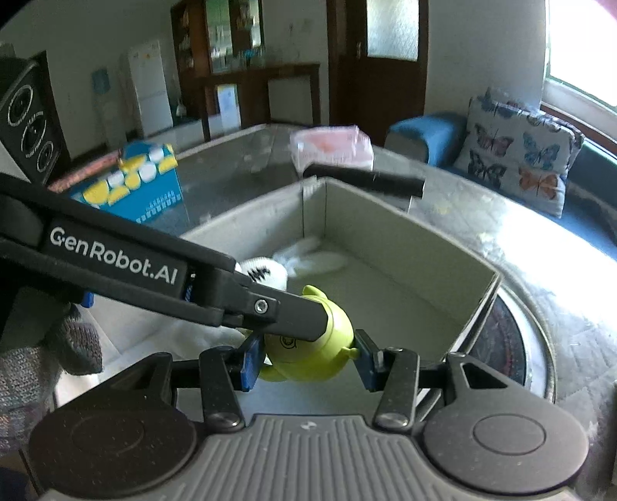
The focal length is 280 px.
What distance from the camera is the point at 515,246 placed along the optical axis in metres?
0.30

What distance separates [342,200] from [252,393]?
186mm

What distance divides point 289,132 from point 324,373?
2.027 ft

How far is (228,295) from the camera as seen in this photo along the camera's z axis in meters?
0.08

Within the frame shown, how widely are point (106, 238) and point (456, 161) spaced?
1.51 metres

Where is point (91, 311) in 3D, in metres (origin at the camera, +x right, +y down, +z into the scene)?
(-0.160, 0.034, 0.167)

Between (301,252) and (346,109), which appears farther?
(346,109)

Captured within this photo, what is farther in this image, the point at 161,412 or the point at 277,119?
the point at 277,119

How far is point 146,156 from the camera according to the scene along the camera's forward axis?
322mm

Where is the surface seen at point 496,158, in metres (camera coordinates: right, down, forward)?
(0.920, -0.524, 1.105)

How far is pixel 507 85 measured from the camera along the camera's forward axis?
3.660ft

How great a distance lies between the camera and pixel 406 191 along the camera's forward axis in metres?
0.34

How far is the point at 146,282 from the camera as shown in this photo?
0.07m

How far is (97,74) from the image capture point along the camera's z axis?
2.49 m

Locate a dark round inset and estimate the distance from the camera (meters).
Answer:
(505,343), 0.205 meters

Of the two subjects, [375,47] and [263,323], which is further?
[375,47]

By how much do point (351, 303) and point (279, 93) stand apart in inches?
109.82

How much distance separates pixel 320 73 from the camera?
80.31 inches
